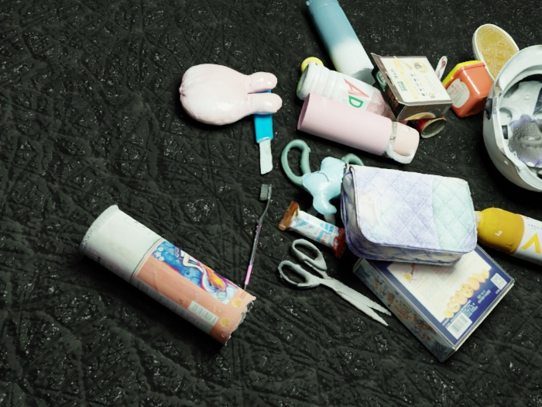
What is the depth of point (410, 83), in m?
1.20
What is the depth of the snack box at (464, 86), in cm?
134.6
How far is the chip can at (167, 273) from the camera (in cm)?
88.2
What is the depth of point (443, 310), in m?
1.03
